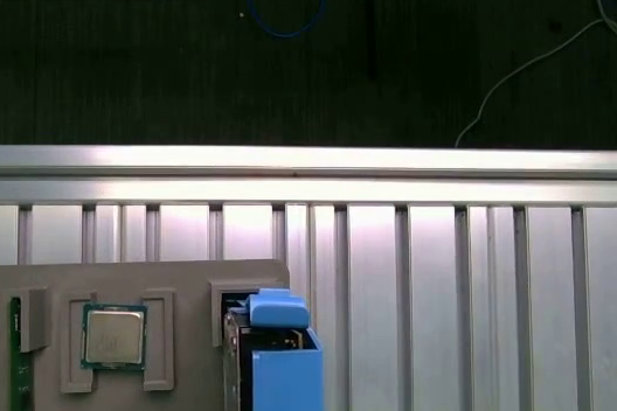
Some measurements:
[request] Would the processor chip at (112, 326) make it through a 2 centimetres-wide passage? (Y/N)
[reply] N
